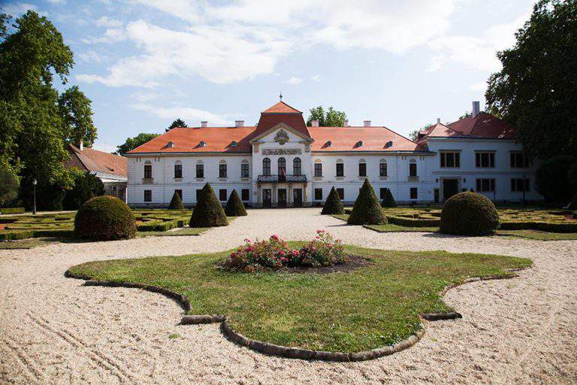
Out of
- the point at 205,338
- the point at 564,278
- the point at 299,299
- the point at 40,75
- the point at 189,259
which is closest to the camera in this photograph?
the point at 205,338

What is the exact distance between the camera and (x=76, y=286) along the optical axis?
7.34m

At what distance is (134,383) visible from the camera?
3.66 meters

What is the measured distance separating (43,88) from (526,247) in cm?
3142

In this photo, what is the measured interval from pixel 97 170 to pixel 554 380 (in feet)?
164

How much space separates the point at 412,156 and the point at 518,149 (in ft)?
41.9

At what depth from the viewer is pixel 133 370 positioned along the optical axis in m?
3.91

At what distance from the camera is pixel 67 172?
27562 millimetres

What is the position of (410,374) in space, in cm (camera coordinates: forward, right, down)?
(376, 122, 181)

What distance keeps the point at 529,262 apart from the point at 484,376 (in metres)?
6.50

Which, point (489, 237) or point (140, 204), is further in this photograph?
point (140, 204)

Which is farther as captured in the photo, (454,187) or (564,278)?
(454,187)

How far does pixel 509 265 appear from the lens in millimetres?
8664

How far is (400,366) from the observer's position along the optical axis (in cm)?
390

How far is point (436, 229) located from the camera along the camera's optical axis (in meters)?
17.2

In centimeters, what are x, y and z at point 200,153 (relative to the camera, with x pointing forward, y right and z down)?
(4294, -1004, -448)

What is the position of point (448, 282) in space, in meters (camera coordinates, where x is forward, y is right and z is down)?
(7.02, 2.97, 1.67)

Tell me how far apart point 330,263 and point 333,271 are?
2.11 ft

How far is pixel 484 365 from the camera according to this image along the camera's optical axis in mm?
3918

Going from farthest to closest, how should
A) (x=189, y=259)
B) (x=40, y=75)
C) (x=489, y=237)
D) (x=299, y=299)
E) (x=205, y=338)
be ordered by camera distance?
(x=40, y=75), (x=489, y=237), (x=189, y=259), (x=299, y=299), (x=205, y=338)

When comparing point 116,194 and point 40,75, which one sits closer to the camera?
point 40,75

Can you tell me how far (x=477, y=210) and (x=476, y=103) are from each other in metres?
38.6

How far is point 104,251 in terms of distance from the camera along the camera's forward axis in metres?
11.8
